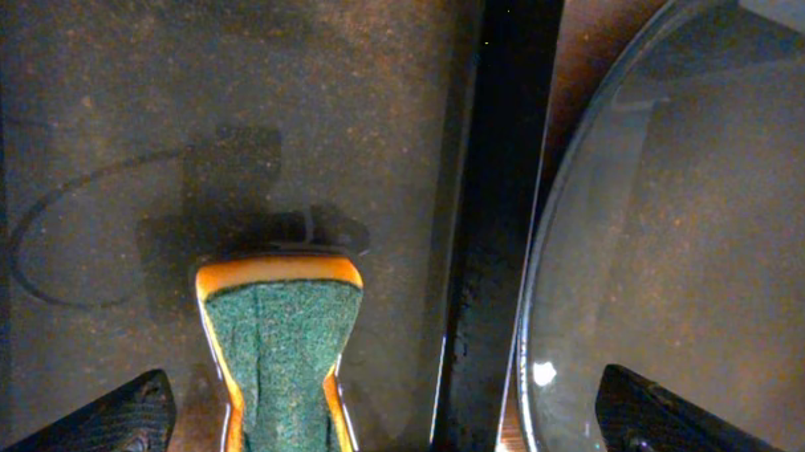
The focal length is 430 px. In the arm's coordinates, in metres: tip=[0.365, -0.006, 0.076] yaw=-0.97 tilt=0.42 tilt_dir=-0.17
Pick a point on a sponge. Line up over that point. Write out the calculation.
Sponge: at (281, 351)
Where the gripper would land: (339, 318)
Offset right in the image ≈ -0.019 m
Offset up in the image ≈ -0.009 m
Image right, in the arm's axes = (cos(yaw), sin(yaw)) = (cos(-0.97), sin(-0.97)) = (0.565, -0.825)
Image up, in the arm's axes = (-sin(yaw), cos(yaw)) = (0.825, 0.565)
Move = offset right · image right + offset up · image up = -0.019 · (0.565, -0.825) + (-0.009) · (0.825, 0.565) = (-0.018, 0.011) m
New position = tip + move = (0.365, -0.006) + (-0.018, 0.011) = (0.347, 0.005) m
Length of the move = √((-0.018)² + 0.011²) = 0.021 m
Lined up before the move (within 0.02 m)? 0.021 ≥ 0.02, so no
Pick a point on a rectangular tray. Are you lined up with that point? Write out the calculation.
Rectangular tray: at (121, 158)
Where the gripper would land: (339, 318)
Offset right in the image ≈ -0.067 m
Offset up in the image ≈ 0.052 m
Image right, in the arm's axes = (cos(yaw), sin(yaw)) = (cos(-0.97), sin(-0.97)) = (0.565, -0.825)
Image up, in the arm's axes = (-sin(yaw), cos(yaw)) = (0.825, 0.565)
Move = offset right · image right + offset up · image up = -0.067 · (0.565, -0.825) + 0.052 · (0.825, 0.565) = (0.005, 0.085) m
New position = tip + move = (0.365, -0.006) + (0.005, 0.085) = (0.370, 0.079) m
Length of the move = √(0.005² + 0.085²) = 0.085 m
Lined up (within 0.02 m)? 0.085 ≥ 0.02, so no
